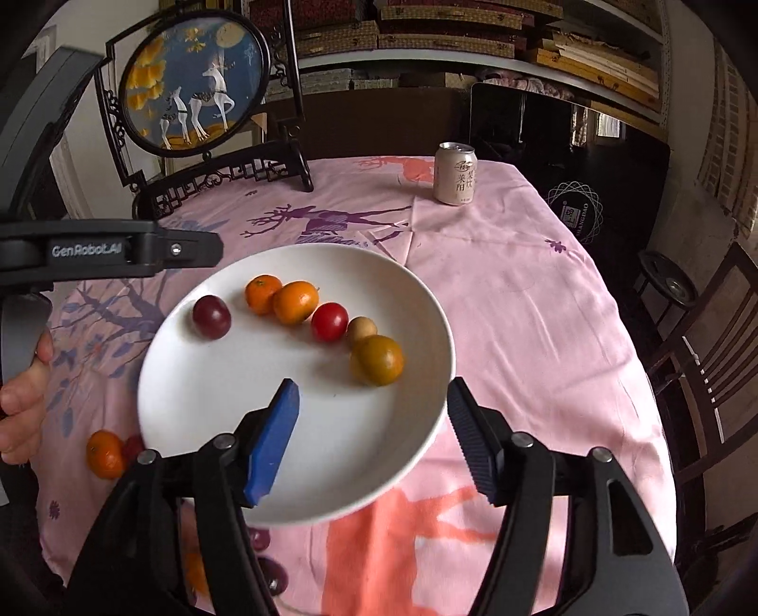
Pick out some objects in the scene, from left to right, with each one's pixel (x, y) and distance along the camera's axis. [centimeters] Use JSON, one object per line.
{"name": "dark red grape", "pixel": [211, 316], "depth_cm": 22.7}
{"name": "orange citrus fruit", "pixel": [259, 292], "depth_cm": 24.8}
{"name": "dark red grape", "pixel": [260, 539], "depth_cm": 12.2}
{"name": "orange citrus fruit", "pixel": [293, 304], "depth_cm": 23.5}
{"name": "red cherry tomato", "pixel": [329, 322], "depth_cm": 22.5}
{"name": "white plate", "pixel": [350, 442], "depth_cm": 18.0}
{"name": "small beige round fruit", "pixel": [360, 328], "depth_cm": 22.2}
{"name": "orange citrus fruit", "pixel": [376, 360], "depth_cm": 19.1}

